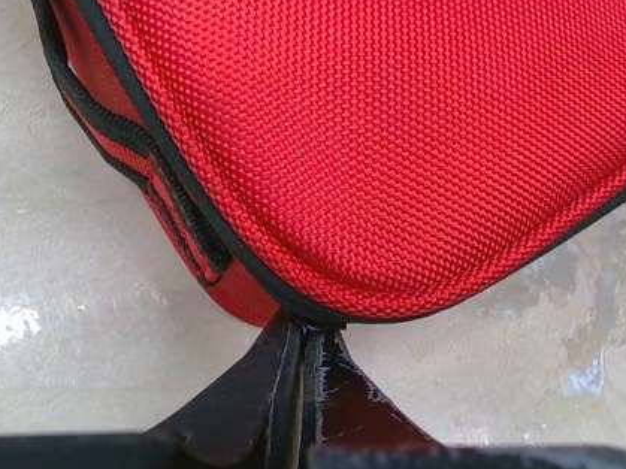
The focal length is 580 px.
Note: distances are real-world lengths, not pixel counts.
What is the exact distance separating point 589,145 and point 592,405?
14.1 centimetres

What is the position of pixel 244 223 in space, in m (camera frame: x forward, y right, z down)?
(0.107, -0.012, -0.002)

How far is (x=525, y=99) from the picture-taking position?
0.123 meters

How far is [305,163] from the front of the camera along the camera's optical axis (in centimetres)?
11.0

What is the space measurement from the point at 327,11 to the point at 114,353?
127 mm

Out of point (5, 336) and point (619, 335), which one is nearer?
point (5, 336)

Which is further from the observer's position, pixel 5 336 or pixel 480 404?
pixel 480 404

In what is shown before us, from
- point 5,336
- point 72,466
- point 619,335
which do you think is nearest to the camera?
point 72,466

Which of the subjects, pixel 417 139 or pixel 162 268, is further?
pixel 162 268

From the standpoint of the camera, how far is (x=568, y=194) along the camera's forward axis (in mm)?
123

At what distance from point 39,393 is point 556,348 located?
0.185 metres

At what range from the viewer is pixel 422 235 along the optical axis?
4.40 inches

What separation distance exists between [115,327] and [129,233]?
0.103 feet

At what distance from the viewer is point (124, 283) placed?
0.194 meters

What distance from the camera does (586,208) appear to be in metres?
0.125

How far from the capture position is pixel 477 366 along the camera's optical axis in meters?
0.217

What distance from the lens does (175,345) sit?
0.193 metres

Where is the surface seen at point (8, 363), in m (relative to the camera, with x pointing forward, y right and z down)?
(0.180, -0.092, 0.039)

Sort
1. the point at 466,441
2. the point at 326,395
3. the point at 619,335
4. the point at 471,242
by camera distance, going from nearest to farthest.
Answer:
the point at 326,395 → the point at 471,242 → the point at 466,441 → the point at 619,335

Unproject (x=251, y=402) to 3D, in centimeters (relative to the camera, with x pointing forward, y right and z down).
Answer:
(8.8, -0.9, 2.5)

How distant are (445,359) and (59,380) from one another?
131mm

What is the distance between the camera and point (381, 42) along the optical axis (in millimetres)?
118

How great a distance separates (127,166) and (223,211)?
86mm
